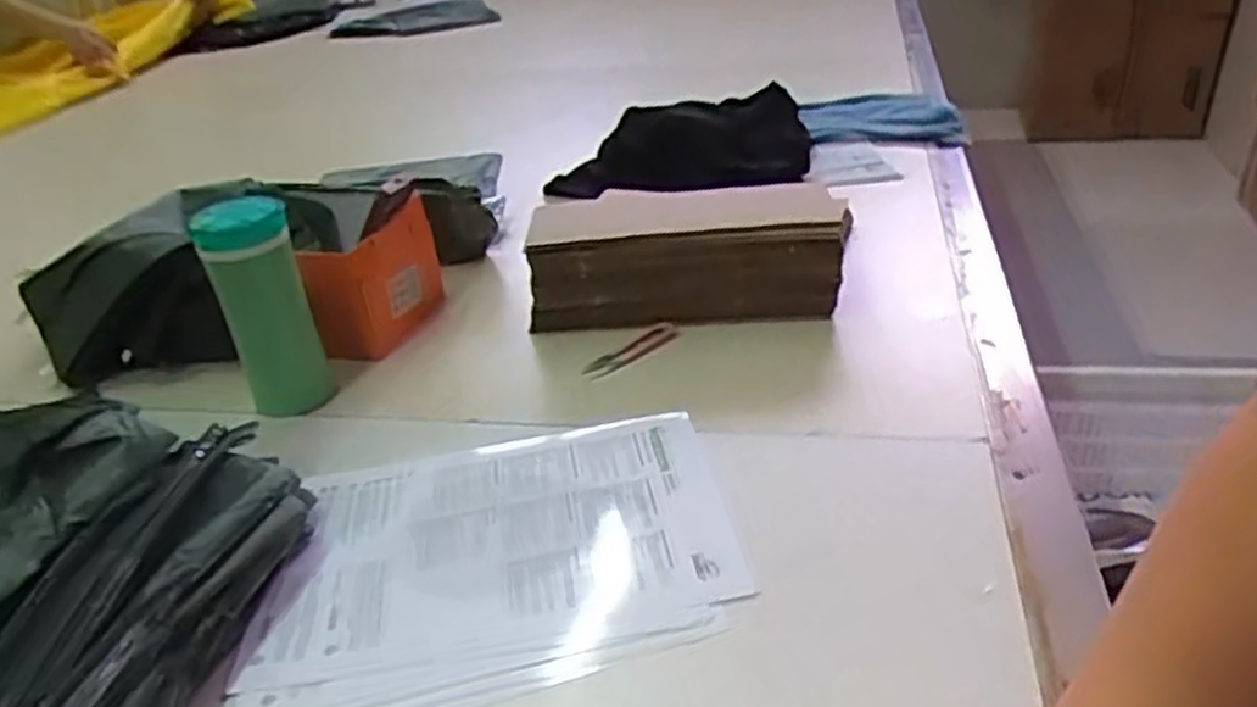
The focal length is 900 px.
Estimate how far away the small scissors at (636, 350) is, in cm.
84.4
